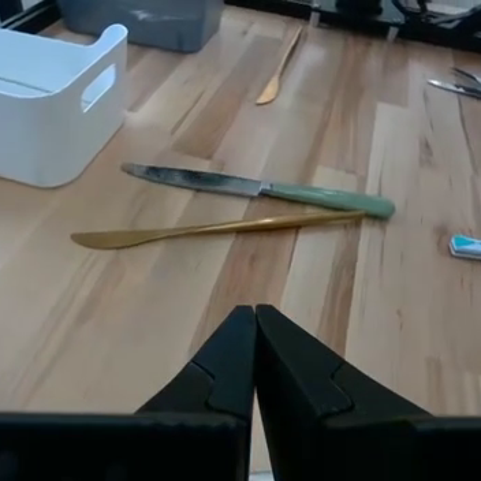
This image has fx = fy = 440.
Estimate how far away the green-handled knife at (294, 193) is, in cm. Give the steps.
True span ≈ 21.5 cm
Edges: (122, 167), (394, 209)
Span in the image = √((394 - 122)² + (209 - 167)²) = 275 px
Distance = focal length · true span / span in the image = 440 · 21.5 / 275 = 34.4 cm
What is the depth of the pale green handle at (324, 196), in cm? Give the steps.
True span ≈ 9.7 cm
Edges: (269, 186), (394, 210)
Span in the image = √((394 - 269)² + (210 - 186)²) = 127 px
Distance = focal length · true span / span in the image = 440 · 9.7 / 127 = 33.6 cm
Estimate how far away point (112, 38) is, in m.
0.361
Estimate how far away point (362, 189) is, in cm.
35.9
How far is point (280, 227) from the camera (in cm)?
32.2
